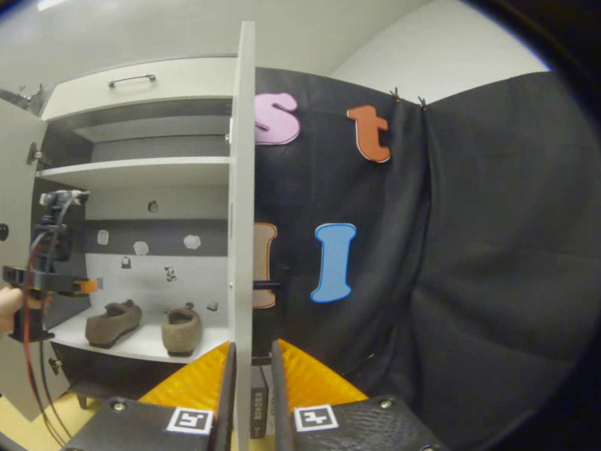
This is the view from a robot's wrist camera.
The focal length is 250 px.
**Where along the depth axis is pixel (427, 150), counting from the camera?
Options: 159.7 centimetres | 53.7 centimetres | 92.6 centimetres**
92.6 centimetres

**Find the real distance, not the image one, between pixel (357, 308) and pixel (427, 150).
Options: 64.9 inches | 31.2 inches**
31.2 inches

